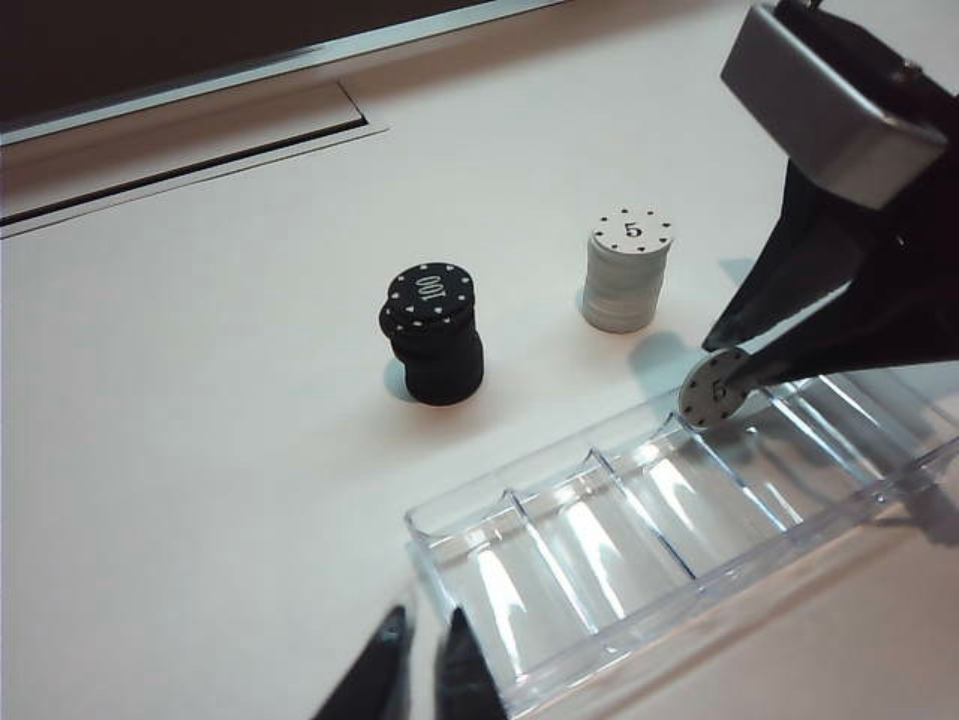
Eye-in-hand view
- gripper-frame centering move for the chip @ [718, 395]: Right 10.1 cm, then down 7.0 cm
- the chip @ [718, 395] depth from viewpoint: 28.3 cm
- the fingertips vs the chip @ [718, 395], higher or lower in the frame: Lower
